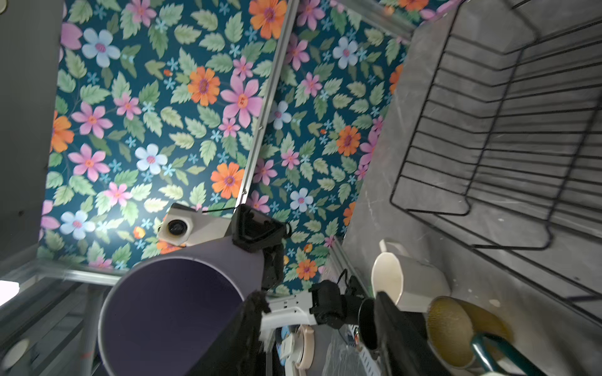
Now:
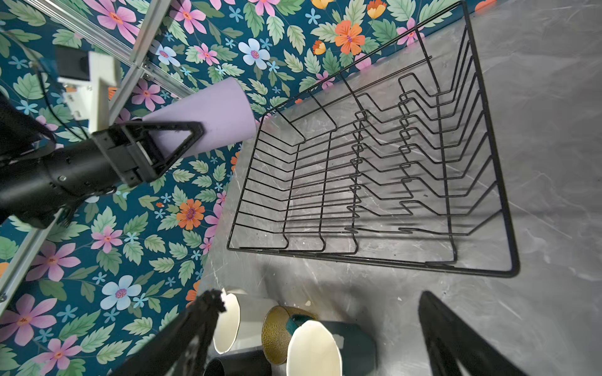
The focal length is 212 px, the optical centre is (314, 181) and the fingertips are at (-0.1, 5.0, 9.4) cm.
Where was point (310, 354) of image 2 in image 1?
out of view
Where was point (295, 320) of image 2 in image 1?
[486, 340]
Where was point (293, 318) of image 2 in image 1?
[483, 336]
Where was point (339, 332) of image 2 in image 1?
out of view
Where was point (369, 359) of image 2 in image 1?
out of view
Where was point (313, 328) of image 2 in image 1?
out of view
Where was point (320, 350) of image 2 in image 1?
out of view
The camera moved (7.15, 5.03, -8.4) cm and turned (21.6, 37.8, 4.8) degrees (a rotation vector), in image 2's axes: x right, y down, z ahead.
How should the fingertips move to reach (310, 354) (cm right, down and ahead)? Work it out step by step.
Match in image 1: out of view, so can't triangulate
Depth ≈ 27.6 cm
Right of the camera ≈ -0.6 cm
Down from the camera ≈ 21.3 cm
From the fingertips = (right, down, depth) - fingertips = (-0.6, 21.3, 27.6) - (-0.1, 5.0, 9.4) = (-0.5, 16.3, 18.2) cm
Between the fingers? no
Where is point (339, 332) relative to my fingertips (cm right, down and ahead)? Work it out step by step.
Match in image 1: out of view, so can't triangulate
Depth ≈ 25.1 cm
Right of the camera ≈ 2.9 cm
Down from the camera ≈ 16.9 cm
From the fingertips = (right, down, depth) - fingertips = (2.9, 16.9, 25.1) - (-0.1, 5.0, 9.4) = (3.0, 11.9, 15.7) cm
Between the fingers? no
